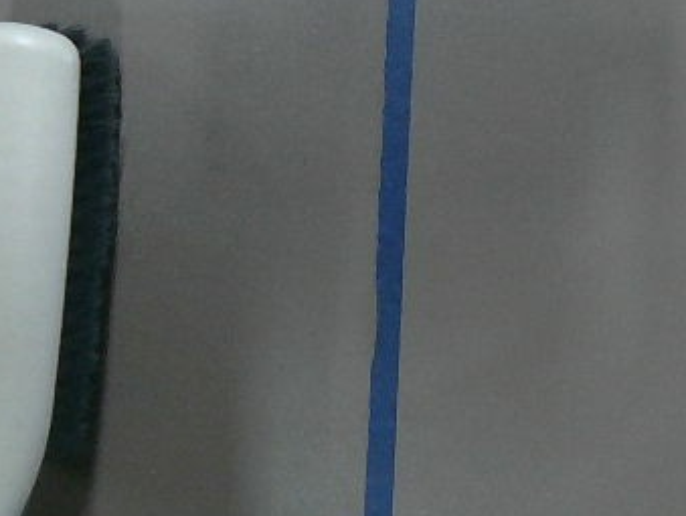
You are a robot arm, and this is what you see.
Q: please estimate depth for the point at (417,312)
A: 34.0 centimetres
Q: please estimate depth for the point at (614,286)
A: 33.6 centimetres
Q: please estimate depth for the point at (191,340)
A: 34.5 centimetres
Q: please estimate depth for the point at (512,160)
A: 33.4 centimetres
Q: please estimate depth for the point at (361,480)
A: 34.7 centimetres
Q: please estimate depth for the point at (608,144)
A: 33.2 centimetres
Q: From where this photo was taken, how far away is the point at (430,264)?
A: 33.8 centimetres
